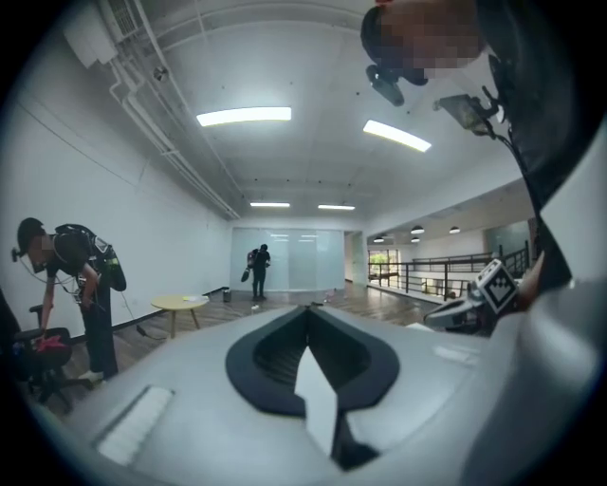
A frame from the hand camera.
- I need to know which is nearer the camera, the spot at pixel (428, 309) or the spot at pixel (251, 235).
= spot at pixel (428, 309)
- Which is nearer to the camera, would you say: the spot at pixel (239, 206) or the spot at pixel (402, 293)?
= spot at pixel (402, 293)
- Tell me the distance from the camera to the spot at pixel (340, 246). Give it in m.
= 5.14
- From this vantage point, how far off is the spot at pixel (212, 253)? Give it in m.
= 3.69
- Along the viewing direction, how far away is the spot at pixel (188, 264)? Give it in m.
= 2.66
